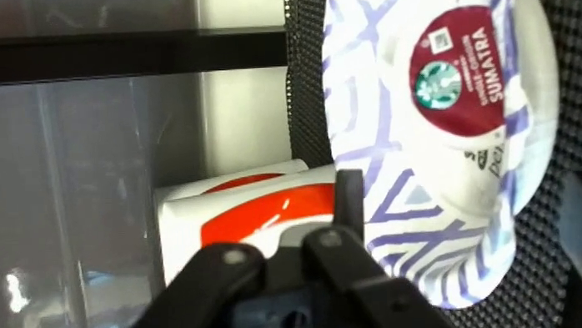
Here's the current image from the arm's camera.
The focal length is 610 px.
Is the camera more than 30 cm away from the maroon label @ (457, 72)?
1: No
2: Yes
1
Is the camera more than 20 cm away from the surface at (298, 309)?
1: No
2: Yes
1
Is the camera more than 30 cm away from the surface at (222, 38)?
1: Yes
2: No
1
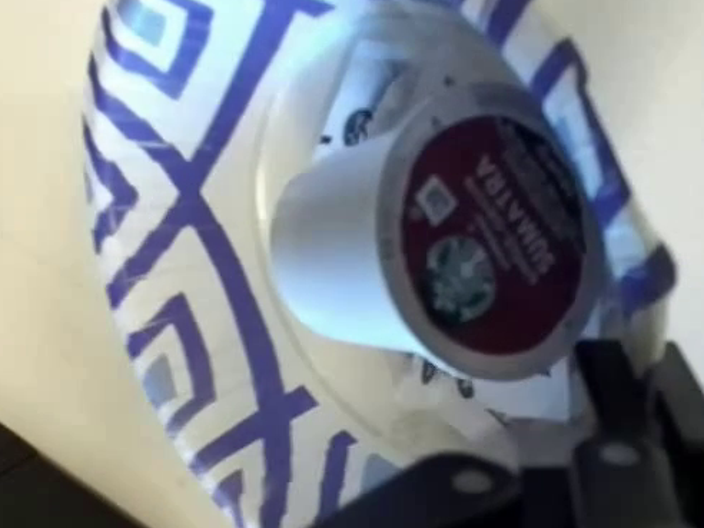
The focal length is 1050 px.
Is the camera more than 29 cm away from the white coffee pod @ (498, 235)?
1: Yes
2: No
2
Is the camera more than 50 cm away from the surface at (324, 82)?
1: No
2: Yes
1
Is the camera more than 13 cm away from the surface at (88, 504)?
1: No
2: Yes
2
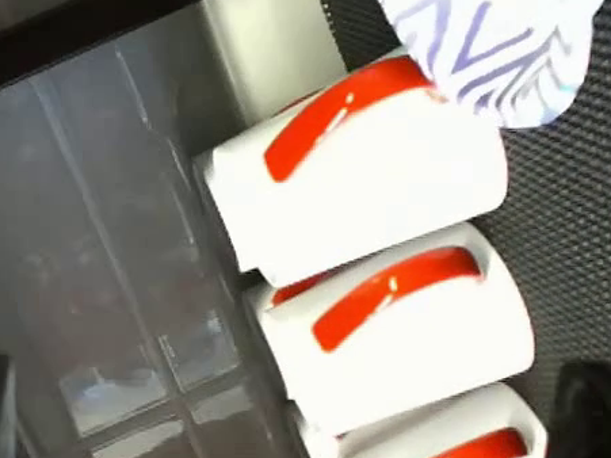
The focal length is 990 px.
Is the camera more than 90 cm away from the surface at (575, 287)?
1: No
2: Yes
1
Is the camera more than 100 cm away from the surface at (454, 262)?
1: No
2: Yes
1
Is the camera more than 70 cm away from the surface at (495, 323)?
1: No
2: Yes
1
